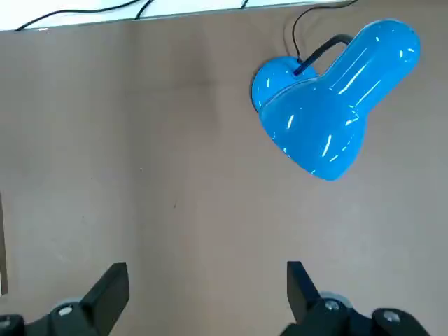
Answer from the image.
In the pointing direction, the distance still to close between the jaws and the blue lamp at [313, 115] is 83 millimeters.
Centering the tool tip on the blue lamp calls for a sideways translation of 83 millimeters right.
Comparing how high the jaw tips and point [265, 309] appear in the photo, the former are higher.
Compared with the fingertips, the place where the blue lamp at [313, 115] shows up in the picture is higher.
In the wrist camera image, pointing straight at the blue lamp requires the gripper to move up.
